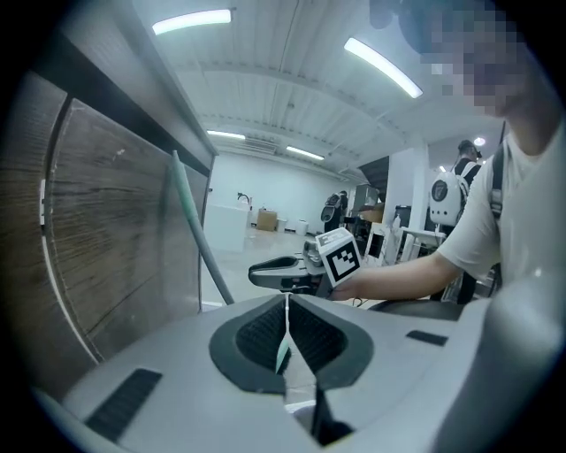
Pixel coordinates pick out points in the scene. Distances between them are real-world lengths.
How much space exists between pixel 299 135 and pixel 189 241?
156.30 inches

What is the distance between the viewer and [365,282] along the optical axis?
222 millimetres

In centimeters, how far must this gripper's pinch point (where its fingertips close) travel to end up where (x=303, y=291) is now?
13.4

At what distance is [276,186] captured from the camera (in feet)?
15.676

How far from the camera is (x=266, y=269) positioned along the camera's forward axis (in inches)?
9.20

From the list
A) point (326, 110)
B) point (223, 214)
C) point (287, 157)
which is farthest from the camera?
point (287, 157)

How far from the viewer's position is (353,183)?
17.543 feet

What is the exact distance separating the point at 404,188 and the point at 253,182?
456.9cm

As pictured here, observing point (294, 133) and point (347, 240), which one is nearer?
point (347, 240)

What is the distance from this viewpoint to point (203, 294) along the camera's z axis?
751 mm

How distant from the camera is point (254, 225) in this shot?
15.788 feet

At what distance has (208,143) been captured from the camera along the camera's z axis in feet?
0.914

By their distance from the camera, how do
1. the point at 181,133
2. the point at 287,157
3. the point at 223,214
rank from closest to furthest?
the point at 181,133 < the point at 223,214 < the point at 287,157

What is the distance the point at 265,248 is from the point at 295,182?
3.465 meters

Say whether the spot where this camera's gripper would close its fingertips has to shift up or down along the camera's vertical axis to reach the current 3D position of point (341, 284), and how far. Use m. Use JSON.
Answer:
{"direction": "down", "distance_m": 0.053}

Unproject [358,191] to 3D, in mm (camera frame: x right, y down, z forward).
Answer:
(2317, -1169, 3858)

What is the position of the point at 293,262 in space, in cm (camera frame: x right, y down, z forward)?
(1.5, 6.9, 26.2)

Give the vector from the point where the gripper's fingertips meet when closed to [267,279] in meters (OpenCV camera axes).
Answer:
(-0.039, 0.033, 0.107)

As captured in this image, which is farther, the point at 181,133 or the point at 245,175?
the point at 245,175

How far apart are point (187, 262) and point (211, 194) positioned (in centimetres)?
494.2

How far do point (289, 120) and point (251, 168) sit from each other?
227.3cm

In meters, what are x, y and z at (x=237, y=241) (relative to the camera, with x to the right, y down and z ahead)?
(-0.636, 0.182, 1.689)

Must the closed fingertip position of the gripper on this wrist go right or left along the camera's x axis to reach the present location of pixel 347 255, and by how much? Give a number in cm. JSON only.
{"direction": "right", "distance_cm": 8.9}

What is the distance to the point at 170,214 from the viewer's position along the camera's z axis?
20.0 cm

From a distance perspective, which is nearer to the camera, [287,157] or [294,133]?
[294,133]

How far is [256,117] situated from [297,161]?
2181 mm

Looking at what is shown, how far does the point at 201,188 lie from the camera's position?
319 millimetres
